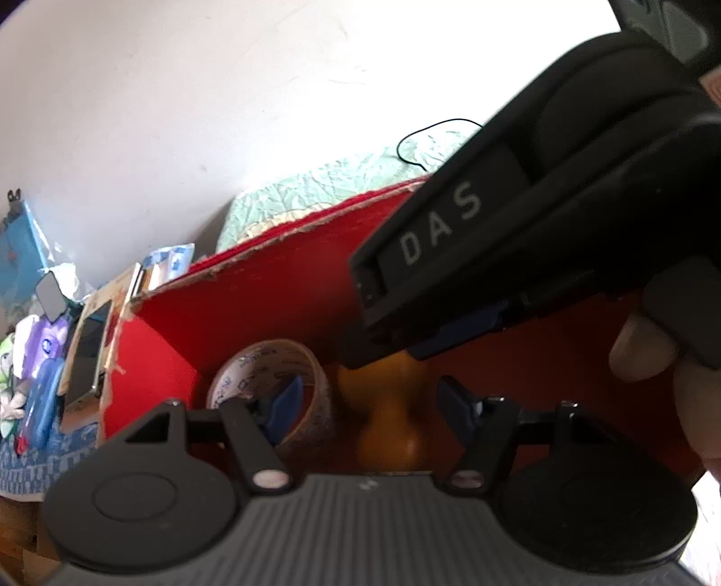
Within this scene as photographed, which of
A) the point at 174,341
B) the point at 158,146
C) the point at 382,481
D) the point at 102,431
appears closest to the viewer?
the point at 382,481

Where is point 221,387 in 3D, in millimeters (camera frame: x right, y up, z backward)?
(-100, -59, -204)

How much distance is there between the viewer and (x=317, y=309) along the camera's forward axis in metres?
0.22

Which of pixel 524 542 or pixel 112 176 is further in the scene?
pixel 112 176

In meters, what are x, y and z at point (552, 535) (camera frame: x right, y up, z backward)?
(0.031, -0.040, -0.040)

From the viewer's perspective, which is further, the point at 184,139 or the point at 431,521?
the point at 184,139

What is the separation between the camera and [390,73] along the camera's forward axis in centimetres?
46.0

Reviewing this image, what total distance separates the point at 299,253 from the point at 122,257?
23.99 inches

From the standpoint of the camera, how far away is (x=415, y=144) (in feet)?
1.70

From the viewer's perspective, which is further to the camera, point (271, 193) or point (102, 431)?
point (271, 193)

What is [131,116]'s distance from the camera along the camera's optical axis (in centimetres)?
38.8

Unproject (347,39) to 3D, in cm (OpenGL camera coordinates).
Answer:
(-3.7, 40.4, -40.6)

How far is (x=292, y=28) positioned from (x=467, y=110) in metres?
0.34

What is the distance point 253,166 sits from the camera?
1.721 ft

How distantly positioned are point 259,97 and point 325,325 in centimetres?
42.6

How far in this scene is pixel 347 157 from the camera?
0.54 m

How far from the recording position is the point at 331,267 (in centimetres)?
19.8

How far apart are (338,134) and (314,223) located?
420mm

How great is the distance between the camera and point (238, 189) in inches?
21.55

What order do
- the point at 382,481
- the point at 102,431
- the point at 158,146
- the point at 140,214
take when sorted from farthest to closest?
the point at 140,214
the point at 158,146
the point at 102,431
the point at 382,481

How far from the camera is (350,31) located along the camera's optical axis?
39.7 centimetres

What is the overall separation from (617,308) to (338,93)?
498 millimetres

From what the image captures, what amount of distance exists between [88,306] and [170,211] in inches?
9.23
